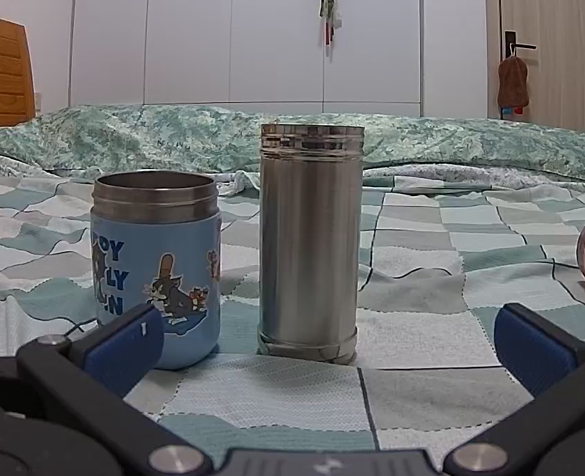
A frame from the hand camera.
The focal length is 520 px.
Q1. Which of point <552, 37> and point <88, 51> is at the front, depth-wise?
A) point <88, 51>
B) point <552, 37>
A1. B

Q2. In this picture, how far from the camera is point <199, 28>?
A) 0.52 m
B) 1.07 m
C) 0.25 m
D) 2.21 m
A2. D

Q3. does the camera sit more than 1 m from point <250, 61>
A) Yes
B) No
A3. A

